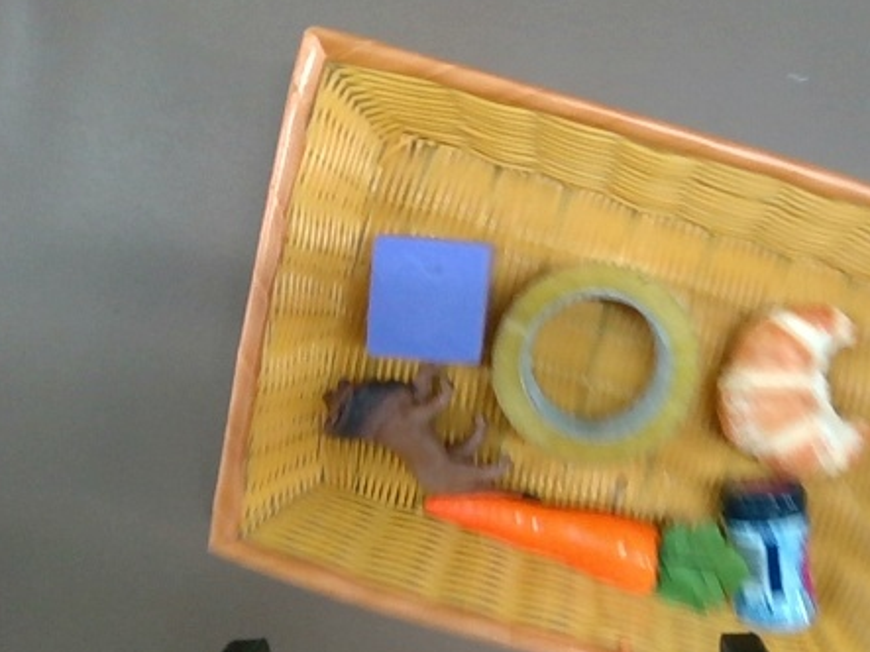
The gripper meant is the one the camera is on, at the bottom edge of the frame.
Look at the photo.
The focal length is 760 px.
the basket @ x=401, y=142 offset from the gripper tips along pointing direction (mm): 289
the tape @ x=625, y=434 offset from the gripper tips along pointing direction (mm): 286
the basket side relative to gripper (left/right): left
Own-frame vertical gripper shift toward the basket: up
the tape L/R of the gripper: right
